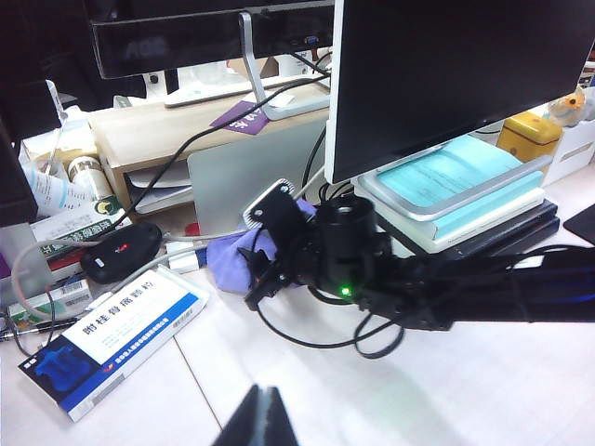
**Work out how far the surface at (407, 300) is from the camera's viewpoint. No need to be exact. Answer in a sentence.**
The surface at (407, 300) has a depth from the camera of 40 centimetres.

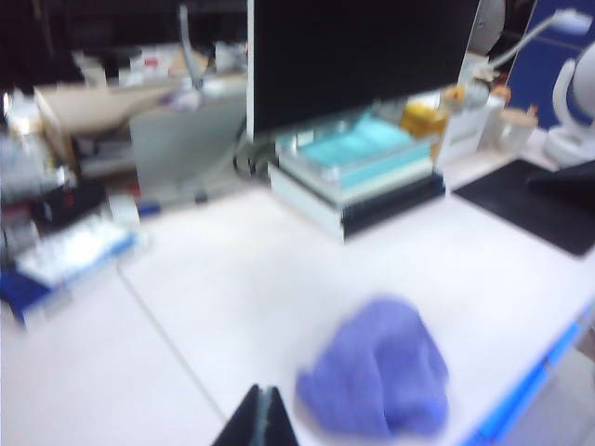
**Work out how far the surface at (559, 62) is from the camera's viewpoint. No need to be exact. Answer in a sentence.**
The surface at (559, 62) has a depth from the camera of 254 centimetres.

